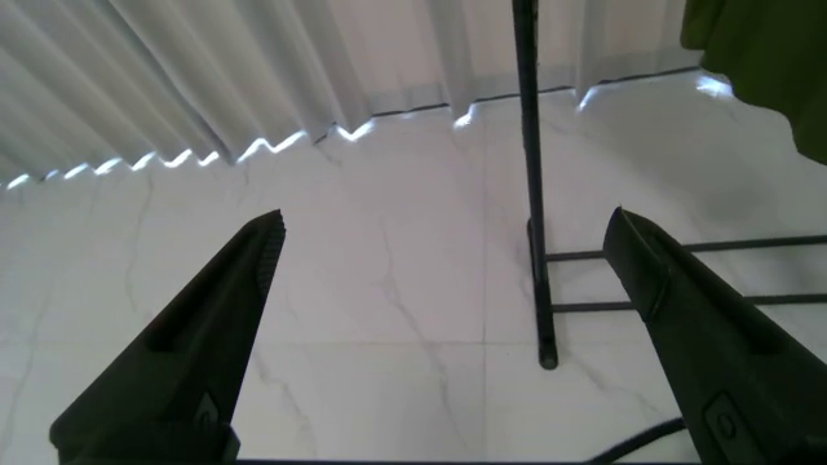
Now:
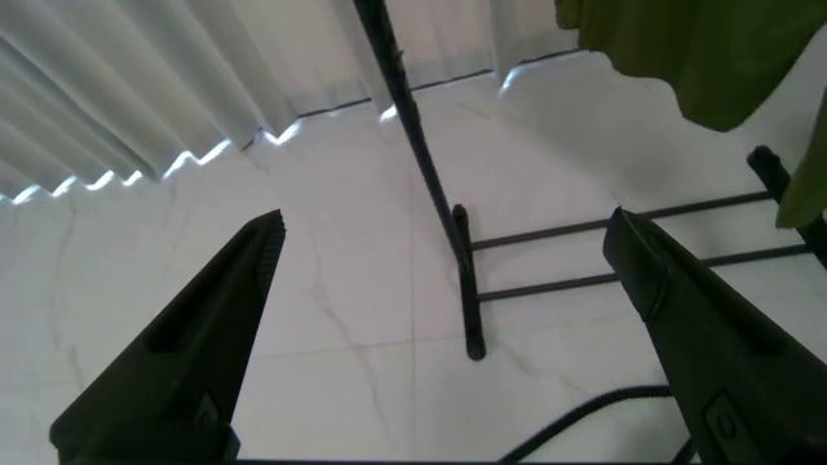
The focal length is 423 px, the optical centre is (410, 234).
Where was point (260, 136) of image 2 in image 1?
[333, 130]
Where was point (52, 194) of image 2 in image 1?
[132, 167]
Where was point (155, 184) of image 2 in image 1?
[230, 166]
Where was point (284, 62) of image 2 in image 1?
[369, 62]
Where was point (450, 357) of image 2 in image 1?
[521, 363]
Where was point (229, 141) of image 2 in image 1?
[304, 132]
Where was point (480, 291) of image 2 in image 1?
[553, 302]
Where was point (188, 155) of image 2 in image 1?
[262, 142]
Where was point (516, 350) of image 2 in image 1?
[589, 364]
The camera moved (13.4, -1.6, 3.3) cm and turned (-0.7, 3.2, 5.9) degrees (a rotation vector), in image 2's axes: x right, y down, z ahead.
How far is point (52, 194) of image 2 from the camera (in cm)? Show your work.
Match in image 1: (132, 167)
Lens distortion: small
Without the rotation = (132, 167) rotated by (0.7, -3.2, -5.9) degrees = (90, 190)
Disparity in x = 90 - 52 = 38 px
Pixels from centre = 90 - 410 = -320 px
Depth = (focal length · move right - pixels from centre · move ahead) / disparity = (423 · 13.4 - (-320) · 3.3) / 38 = (5668.2 - (-1056)) / 38 = 6724.2 / 38 = 177.0 cm
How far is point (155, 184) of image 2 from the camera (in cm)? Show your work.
Match in image 1: (230, 166)
Lens distortion: small
Without the rotation = (230, 166) rotated by (0.7, -3.2, -5.9) degrees = (195, 179)
Disparity in x = 195 - 155 = 40 px
Pixels from centre = 195 - 410 = -215 px
Depth = (focal length · move right - pixels from centre · move ahead) / disparity = (423 · 13.4 - (-215) · 3.3) / 40 = (5668.2 - (-709.5)) / 40 = 6377.7 / 40 = 159.4 cm
